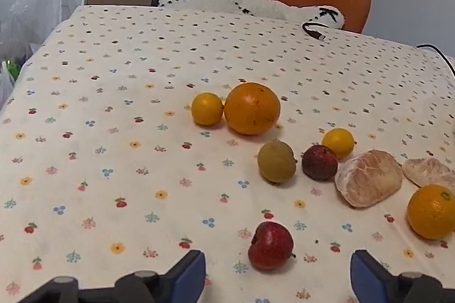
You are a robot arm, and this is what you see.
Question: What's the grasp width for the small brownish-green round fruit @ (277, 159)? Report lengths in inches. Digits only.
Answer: 1.0

